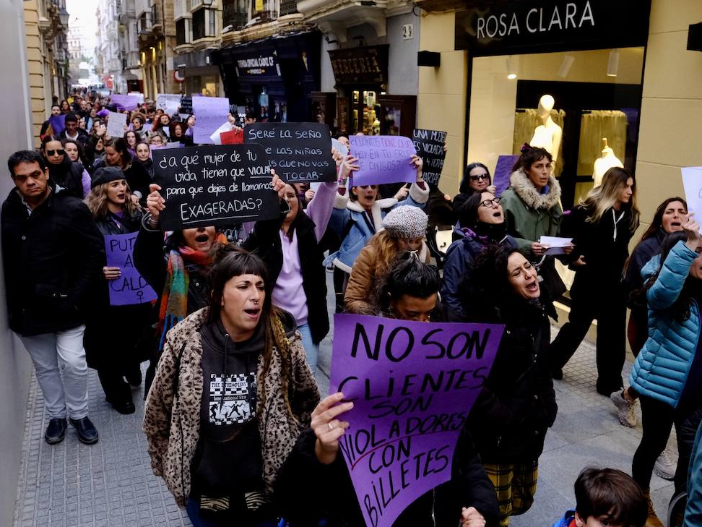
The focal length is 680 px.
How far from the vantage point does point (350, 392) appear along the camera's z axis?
6.47 ft

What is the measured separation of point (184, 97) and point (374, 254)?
43.2 ft

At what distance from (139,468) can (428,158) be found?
404 cm

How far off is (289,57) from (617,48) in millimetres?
11076

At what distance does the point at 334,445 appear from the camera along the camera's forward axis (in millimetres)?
1980

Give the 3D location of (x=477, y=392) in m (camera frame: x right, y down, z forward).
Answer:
(0.40, 0.40, 2.12)

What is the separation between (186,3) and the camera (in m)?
30.9

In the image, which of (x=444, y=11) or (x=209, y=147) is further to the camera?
(x=444, y=11)

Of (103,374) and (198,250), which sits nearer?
(198,250)

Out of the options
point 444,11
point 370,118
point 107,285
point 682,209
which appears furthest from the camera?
point 370,118

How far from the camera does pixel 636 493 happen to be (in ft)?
6.84

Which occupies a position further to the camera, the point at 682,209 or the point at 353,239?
the point at 353,239

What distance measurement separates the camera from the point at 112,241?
200 inches

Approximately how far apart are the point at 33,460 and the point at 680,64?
6.00m

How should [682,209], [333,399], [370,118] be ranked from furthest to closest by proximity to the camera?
[370,118], [682,209], [333,399]

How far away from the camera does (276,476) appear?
2589 mm

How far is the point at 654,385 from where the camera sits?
3505mm

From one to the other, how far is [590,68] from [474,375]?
6.62m

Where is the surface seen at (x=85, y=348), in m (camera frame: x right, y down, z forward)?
(-1.94, 0.62, 5.19)

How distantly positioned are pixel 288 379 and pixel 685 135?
4.76m

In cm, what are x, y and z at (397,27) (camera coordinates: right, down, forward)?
(79, -402, 1143)

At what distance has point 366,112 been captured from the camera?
44.1ft

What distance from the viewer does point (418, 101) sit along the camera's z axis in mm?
10741
